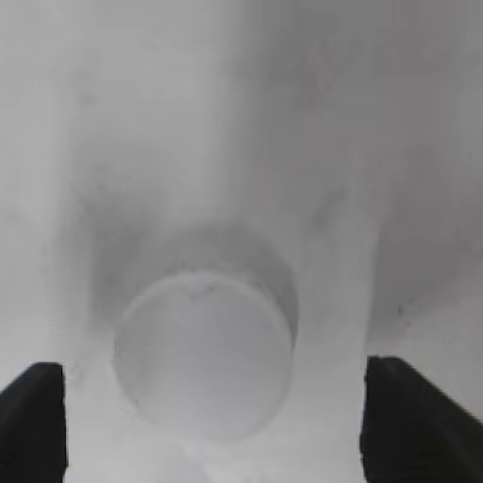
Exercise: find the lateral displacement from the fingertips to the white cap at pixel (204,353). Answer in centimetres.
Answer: 0.2 to the left
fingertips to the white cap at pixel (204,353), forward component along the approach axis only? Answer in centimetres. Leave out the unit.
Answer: 2.1
